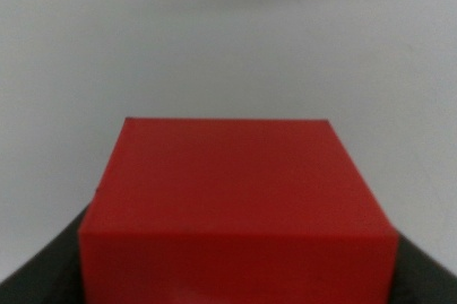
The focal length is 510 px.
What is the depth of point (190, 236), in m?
0.087
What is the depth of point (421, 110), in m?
0.208
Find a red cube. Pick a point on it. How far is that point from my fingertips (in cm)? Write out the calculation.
Where the fingertips would meet: at (225, 247), depth ≈ 11.9 cm
Red cube: at (236, 214), depth ≈ 9.3 cm
Ahead = object depth - fingertip depth = 9.3 - 11.9 = -2.6 cm
Right of the fingertips ≈ 0.1 cm
Down from the fingertips ≈ -1.3 cm
Straight-line distance = √(ahead² + right² + down²) = √((-2.6)² + 0.1² + (-1.3)²) = 2.9 cm
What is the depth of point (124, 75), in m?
0.203
